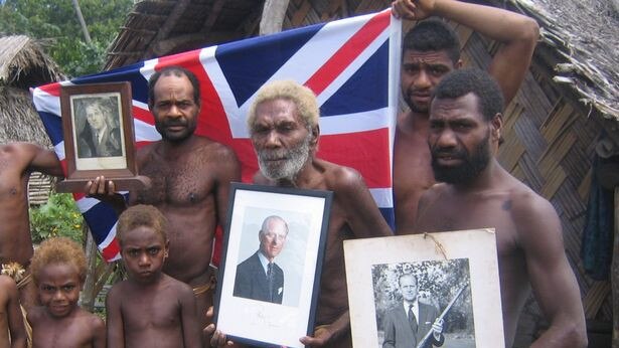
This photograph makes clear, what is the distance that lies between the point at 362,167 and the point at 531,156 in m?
1.44

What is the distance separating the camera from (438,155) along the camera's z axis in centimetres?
279

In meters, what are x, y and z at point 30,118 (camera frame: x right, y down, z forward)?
(-5.14, -1.03, 14.56)

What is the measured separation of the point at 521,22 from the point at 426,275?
1457mm

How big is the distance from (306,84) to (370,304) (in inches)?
76.7

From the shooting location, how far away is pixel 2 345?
3736 mm

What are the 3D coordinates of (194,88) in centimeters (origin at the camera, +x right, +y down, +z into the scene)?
(-58, -43, 399)

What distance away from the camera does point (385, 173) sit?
3.95 meters

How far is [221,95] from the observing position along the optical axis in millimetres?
4586

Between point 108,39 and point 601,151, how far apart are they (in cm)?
2669

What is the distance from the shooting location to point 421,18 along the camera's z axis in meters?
3.67

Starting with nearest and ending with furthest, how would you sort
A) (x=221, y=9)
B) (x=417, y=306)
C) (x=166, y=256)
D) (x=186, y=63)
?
(x=417, y=306)
(x=166, y=256)
(x=186, y=63)
(x=221, y=9)

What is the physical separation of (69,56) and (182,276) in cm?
1869

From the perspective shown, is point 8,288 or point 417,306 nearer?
point 417,306

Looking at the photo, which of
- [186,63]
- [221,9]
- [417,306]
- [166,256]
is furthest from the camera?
[221,9]

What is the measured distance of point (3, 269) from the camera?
4.20 m

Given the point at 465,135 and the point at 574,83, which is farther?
the point at 574,83

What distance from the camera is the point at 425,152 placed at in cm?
380

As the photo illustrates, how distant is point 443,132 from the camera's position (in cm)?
277

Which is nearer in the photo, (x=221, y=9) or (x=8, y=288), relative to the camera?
(x=8, y=288)

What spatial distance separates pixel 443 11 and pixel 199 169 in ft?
4.65

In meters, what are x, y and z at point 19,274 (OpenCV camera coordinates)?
(-1.54, 0.53, 4.21)

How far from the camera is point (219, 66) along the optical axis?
4570 millimetres
